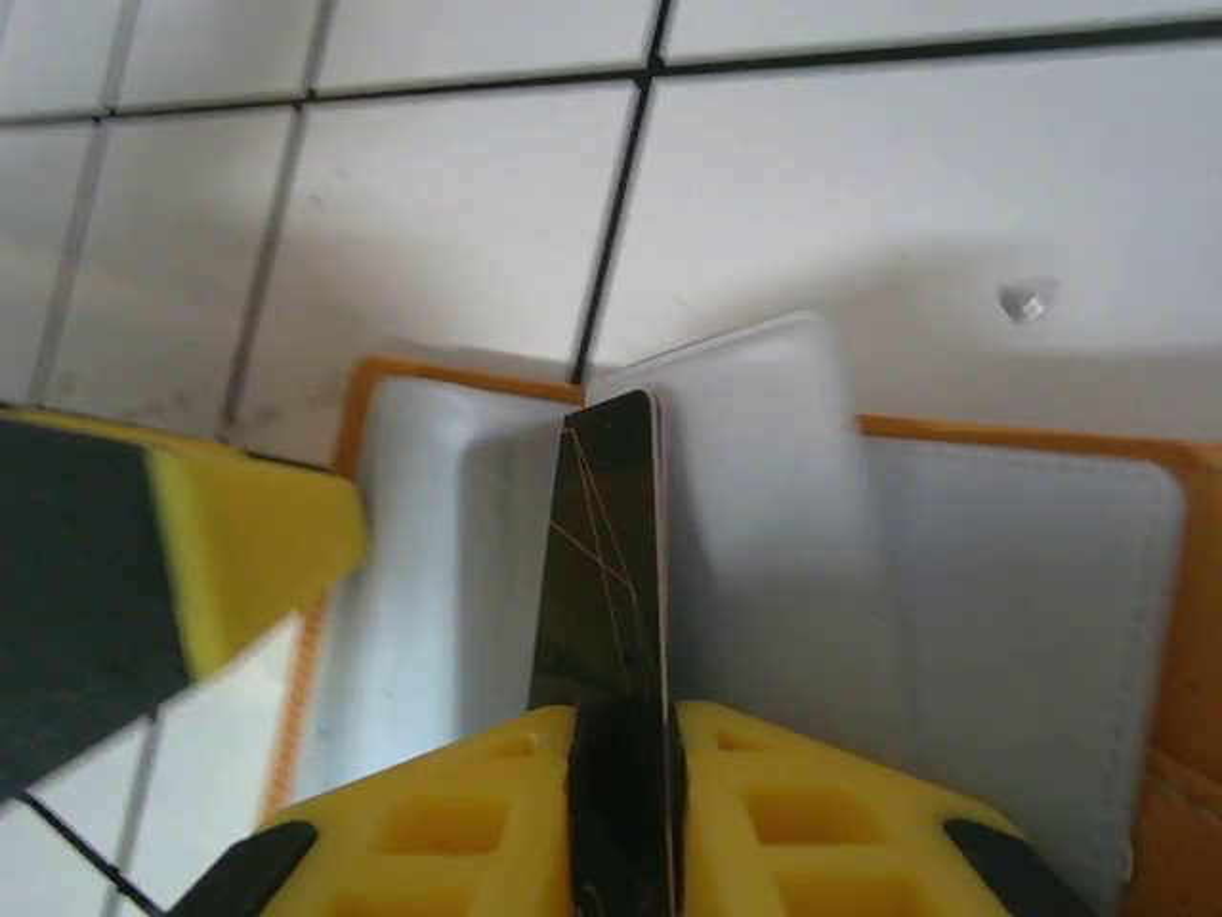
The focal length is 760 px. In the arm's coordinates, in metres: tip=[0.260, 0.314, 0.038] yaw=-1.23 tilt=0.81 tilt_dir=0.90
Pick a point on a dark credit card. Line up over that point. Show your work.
Dark credit card: at (608, 554)
Going straight down, the gripper lands at: (627, 745)
Error right in the image ~ -0.006 m
Error up in the image ~ 0.024 m
Image right, in the arm's axes = (cos(yaw), sin(yaw)) = (cos(-1.23), sin(-1.23)) = (0.334, -0.942)
Image up, in the arm's axes = (-sin(yaw), cos(yaw)) = (0.942, 0.334)
Move = error right * image right + error up * image up = -0.006 * (0.334, -0.942) + 0.024 * (0.942, 0.334) = (0.021, 0.014) m
New position = tip + move = (0.260, 0.314) + (0.021, 0.014) = (0.281, 0.328) m
Distance to move = sqrt(0.021**2 + 0.014**2) = 0.025 m
Lined up before the move (within 0.02 m)? 0.025 >= 0.02, so no
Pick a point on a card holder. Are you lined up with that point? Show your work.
Card holder: at (1032, 612)
Going straight down, the gripper lands at: (627, 745)
Error right in the image ~ 0.046 m
Error up in the image ~ 0.015 m
Image right, in the arm's axes = (cos(yaw), sin(yaw)) = (cos(-1.23), sin(-1.23)) = (0.334, -0.942)
Image up, in the arm's axes = (-sin(yaw), cos(yaw)) = (0.942, 0.334)
Move = error right * image right + error up * image up = 0.046 * (0.334, -0.942) + 0.015 * (0.942, 0.334) = (0.029, -0.038) m
New position = tip + move = (0.260, 0.314) + (0.029, -0.038) = (0.289, 0.276) m
Distance to move = sqrt(0.029**2 + (-0.038)**2) = 0.048 m
Lined up (within 0.02 m)? 0.048 >= 0.02, so no
